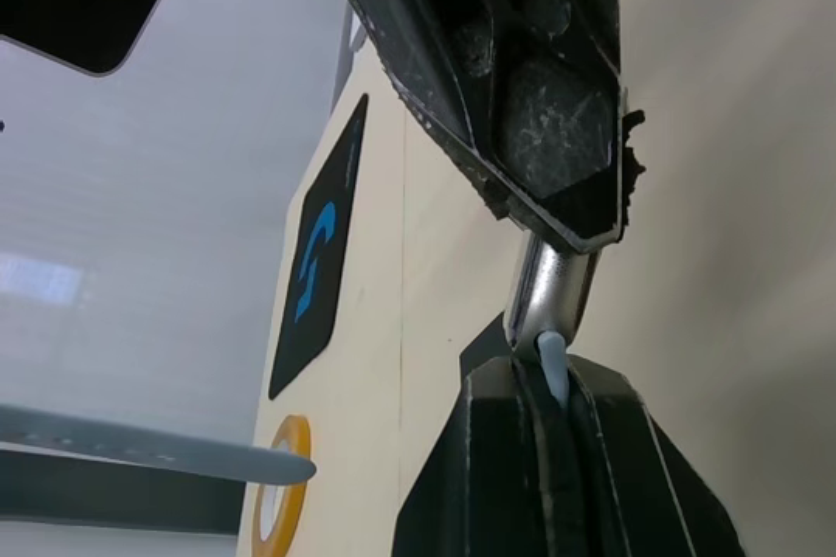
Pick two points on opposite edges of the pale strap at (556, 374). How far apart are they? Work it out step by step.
Actual span ≈ 1.0 cm
Edge pixels: (548, 330), (563, 406)
Span in the image = √((563 − 548)² + (406 − 330)²) = 77 px
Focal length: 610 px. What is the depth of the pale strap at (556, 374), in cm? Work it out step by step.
Distance from the camera = focal length × actual span / span in the image = 610 × 1.0 / 77 = 7.9 cm
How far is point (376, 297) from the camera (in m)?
0.405
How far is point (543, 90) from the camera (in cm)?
6.6
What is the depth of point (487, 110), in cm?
6.5
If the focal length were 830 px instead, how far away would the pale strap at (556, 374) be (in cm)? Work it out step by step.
Distance from the camera = focal length × actual span / span in the image = 830 × 1.0 / 77 = 10.8 cm
